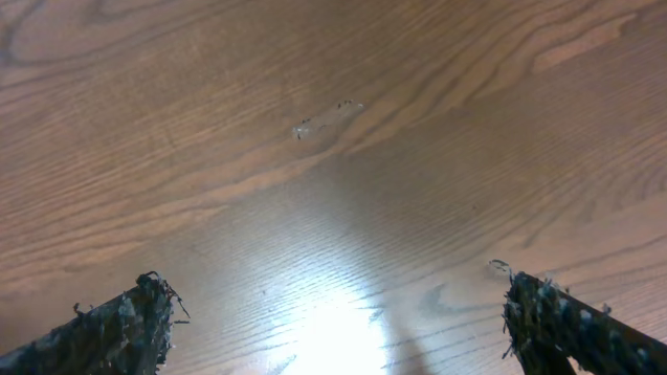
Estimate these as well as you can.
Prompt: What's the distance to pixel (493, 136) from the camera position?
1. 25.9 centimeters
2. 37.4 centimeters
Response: 2.

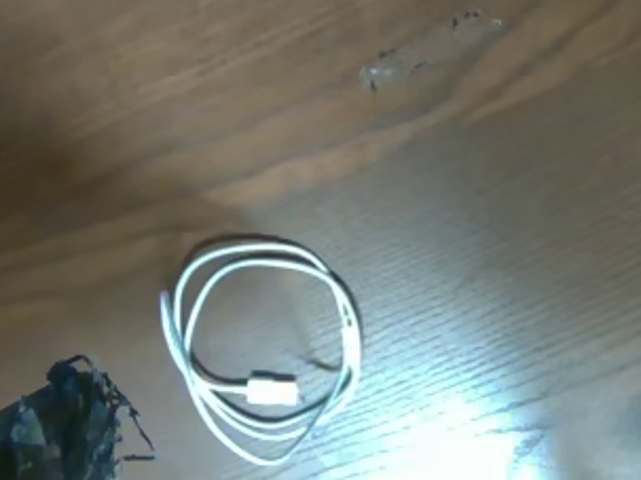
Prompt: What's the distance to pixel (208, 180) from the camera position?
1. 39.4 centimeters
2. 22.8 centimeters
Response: 1.

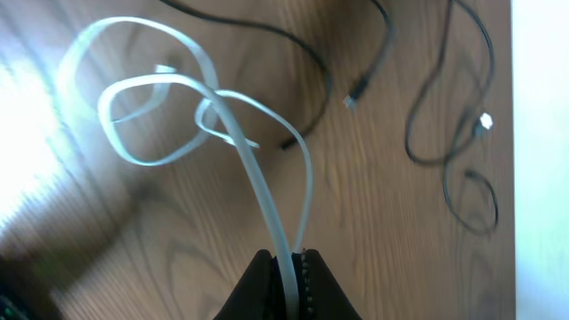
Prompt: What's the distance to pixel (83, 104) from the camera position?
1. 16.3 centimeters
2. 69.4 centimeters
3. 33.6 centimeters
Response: 3.

